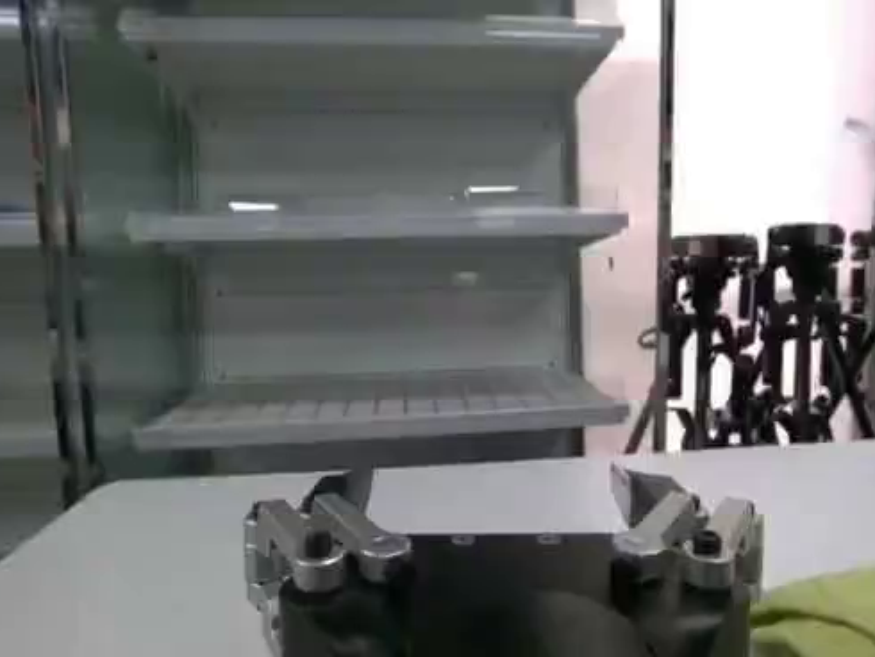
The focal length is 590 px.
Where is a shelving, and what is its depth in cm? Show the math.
Pixel: (304, 409)
Edges: (162, 417), (602, 394)
Size in pixels = √((602 − 162)² + (417 − 394)²) = 441 px
True size ≈ 87.6 cm
Depth = focal length × true size / size in pixels = 590 × 87.6 / 441 = 117.2 cm
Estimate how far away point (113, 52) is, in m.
1.013
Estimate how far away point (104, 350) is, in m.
0.971
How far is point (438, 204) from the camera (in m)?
1.416
